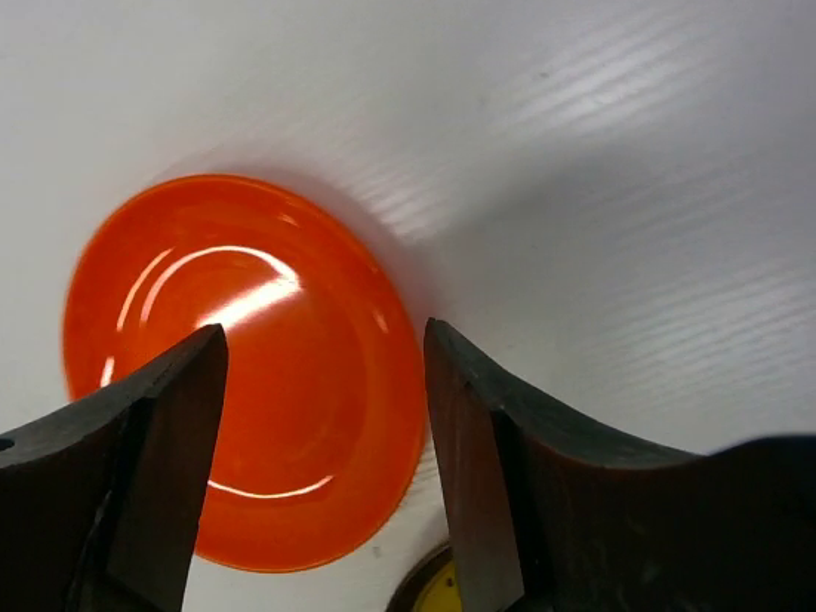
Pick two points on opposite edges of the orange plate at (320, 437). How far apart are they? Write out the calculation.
Physical span ≈ 15.0 cm
Opposite edges: (124, 206), (382, 524)
Apparent span = √((382 - 124)² + (524 - 206)²) = 409 px
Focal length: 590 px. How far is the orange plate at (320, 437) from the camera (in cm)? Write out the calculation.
Distance = focal length × physical span / apparent span = 590 × 15.0 / 409 = 21.6 cm
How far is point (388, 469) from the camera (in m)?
0.20
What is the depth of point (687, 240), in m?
0.17
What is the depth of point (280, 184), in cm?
21.1
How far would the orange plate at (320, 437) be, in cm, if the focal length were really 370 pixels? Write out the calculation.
Distance = focal length × physical span / apparent span = 370 × 15.0 / 409 = 13.6 cm
